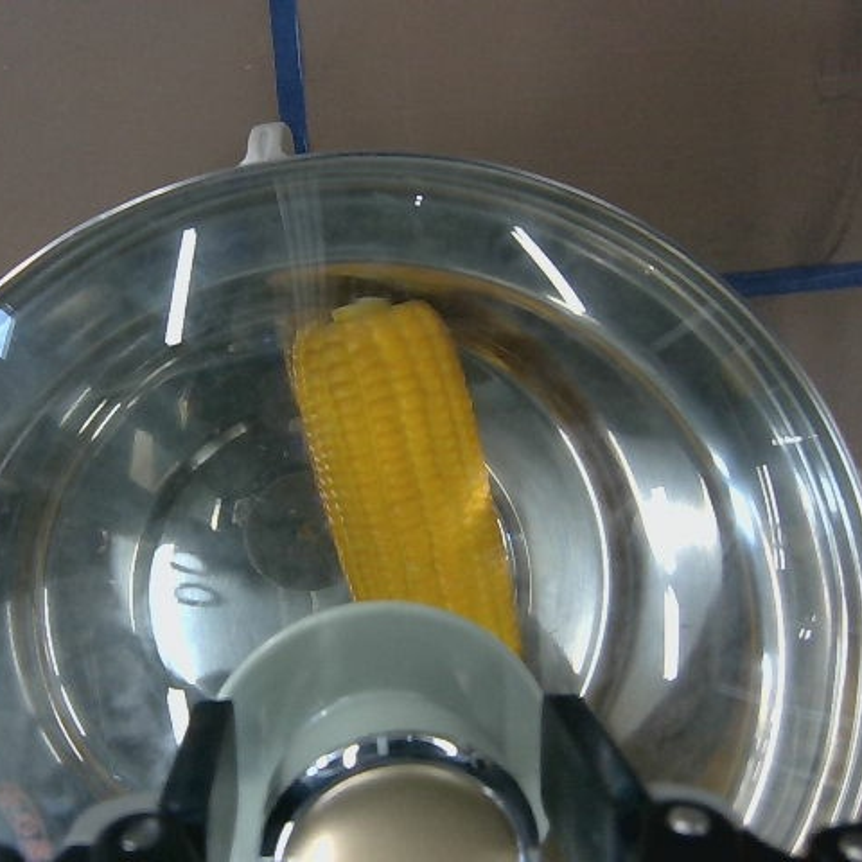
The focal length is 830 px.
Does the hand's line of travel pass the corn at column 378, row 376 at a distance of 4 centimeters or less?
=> no
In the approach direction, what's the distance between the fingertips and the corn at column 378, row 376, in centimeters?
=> 6.6 centimeters
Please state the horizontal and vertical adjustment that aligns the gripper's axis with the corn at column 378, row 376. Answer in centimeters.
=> right: 0.2 centimeters / up: 6.8 centimeters
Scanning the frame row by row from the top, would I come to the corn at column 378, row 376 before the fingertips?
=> yes
